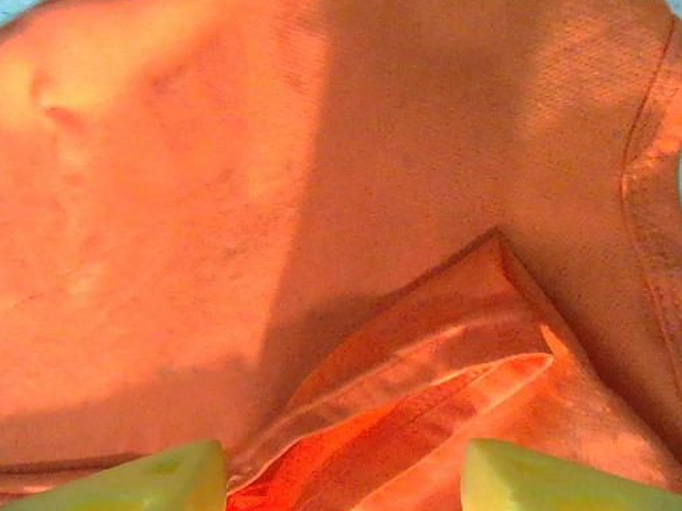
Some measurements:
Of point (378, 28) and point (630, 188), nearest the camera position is point (630, 188).
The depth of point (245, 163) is 21 cm.
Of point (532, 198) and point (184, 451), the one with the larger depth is point (532, 198).
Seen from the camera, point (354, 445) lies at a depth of 17 cm.
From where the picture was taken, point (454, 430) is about 16 cm away.
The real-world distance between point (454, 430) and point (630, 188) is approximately 9 cm.
